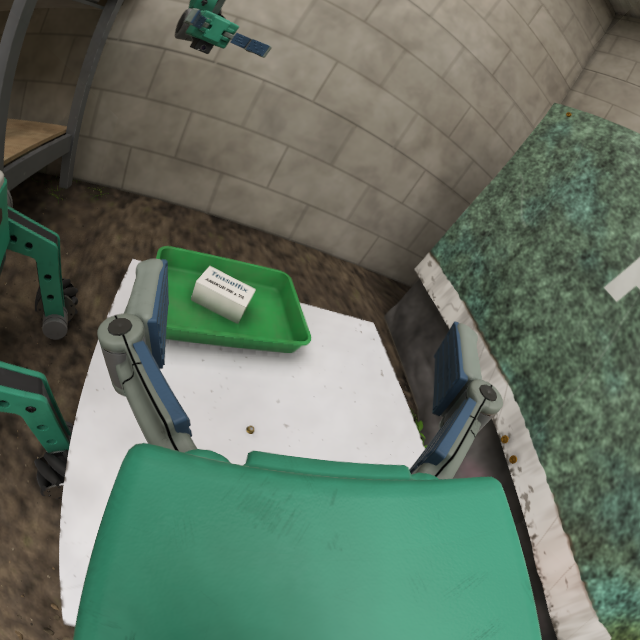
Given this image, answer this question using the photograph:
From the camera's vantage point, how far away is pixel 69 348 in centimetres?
49.4

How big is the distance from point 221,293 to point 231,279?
0.165 feet

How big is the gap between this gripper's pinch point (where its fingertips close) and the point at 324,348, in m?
0.490

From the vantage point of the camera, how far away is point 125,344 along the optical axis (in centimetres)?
7.0

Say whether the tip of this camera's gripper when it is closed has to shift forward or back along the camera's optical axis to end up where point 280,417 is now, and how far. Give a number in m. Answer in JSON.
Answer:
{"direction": "forward", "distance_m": 0.316}

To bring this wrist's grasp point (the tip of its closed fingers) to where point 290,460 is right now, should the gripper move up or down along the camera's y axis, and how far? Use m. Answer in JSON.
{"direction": "down", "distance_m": 0.028}

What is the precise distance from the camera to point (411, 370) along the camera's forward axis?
1009mm

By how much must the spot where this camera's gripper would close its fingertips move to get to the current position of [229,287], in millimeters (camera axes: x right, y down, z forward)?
(-160, -55, 393)

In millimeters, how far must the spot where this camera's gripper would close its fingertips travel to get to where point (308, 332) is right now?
424

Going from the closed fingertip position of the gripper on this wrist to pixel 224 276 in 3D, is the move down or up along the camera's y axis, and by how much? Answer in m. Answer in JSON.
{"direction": "up", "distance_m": 0.078}

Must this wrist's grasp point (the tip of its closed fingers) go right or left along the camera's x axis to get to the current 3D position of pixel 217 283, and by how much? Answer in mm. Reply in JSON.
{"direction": "left", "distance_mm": 180}

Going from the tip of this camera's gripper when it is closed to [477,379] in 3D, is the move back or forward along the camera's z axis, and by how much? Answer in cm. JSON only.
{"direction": "back", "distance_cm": 3.0}

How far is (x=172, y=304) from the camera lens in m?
0.484

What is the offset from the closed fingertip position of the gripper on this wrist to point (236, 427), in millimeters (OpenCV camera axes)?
(-115, 155, 266)

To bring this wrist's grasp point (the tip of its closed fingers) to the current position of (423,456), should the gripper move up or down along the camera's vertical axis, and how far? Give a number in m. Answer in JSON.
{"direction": "down", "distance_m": 0.043}

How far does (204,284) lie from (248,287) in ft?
0.286

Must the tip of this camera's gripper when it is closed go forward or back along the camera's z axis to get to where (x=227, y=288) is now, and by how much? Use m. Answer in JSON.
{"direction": "forward", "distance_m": 0.389}

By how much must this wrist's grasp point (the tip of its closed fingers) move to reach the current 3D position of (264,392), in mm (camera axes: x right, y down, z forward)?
(-86, 119, 335)

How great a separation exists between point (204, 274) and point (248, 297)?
3.63 inches

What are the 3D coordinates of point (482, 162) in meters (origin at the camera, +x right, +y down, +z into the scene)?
(0.810, -0.785, 1.195)
